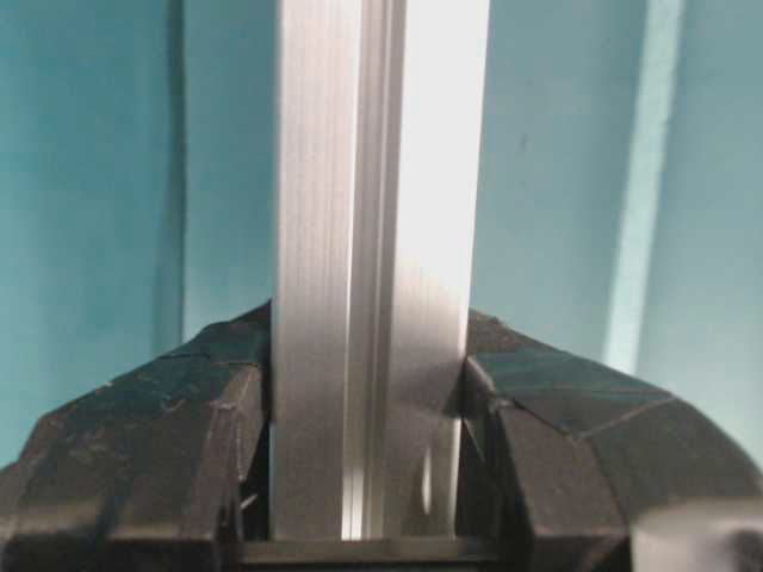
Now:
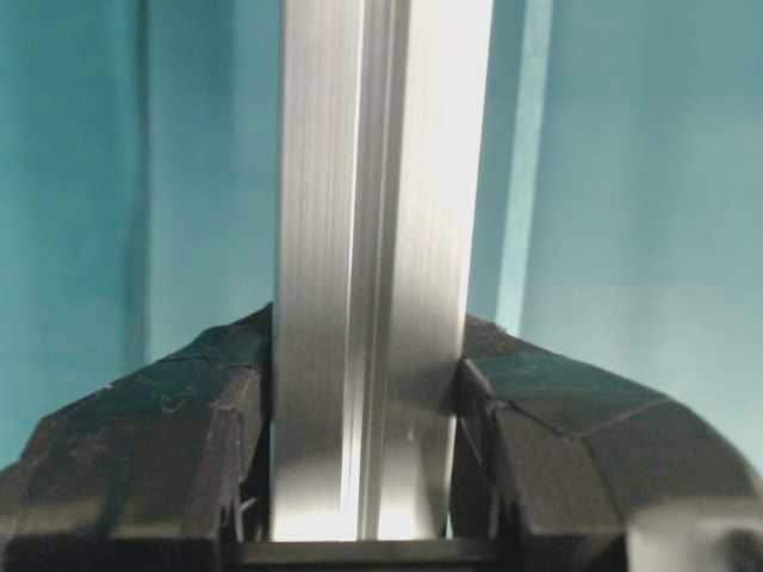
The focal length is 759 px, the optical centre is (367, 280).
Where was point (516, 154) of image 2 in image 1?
[647, 125]
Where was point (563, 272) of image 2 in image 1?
[699, 268]
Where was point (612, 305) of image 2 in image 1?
[757, 308]
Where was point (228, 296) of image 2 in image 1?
hidden
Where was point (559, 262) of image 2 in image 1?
[695, 256]
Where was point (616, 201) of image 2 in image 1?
out of view
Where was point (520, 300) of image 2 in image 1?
[646, 302]
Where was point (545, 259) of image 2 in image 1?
[678, 252]
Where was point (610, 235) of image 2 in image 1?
[759, 223]
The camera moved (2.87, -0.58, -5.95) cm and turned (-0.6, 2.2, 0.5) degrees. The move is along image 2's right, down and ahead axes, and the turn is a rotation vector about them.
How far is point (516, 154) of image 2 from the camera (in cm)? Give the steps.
In image 1: (647, 125)
Lens distortion: small
Corrected for the turn = (647, 125) rotated by (0.6, -2.2, -0.5) degrees = (614, 117)
Shift in x = 614 - 516 = 98 px
Pixels from centre = 614 - 367 = 247 px
Depth = (focal length * move right - pixels from centre * move ahead) / shift = (759 * 2.87 - 247 * (-5.95)) / 98 = (2178.33 - (-1469.65)) / 98 = 3647.98 / 98 = 37.2 cm
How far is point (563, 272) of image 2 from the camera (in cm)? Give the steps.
In image 1: (699, 268)
Lens distortion: small
Corrected for the turn = (699, 268) rotated by (0.6, -2.2, -0.5) degrees = (665, 258)
Shift in x = 665 - 563 = 102 px
Pixels from centre = 665 - 367 = 298 px
Depth = (focal length * move right - pixels from centre * move ahead) / shift = (759 * 2.87 - 298 * (-5.95)) / 102 = (2178.33 - (-1773.1)) / 102 = 3951.43 / 102 = 38.7 cm
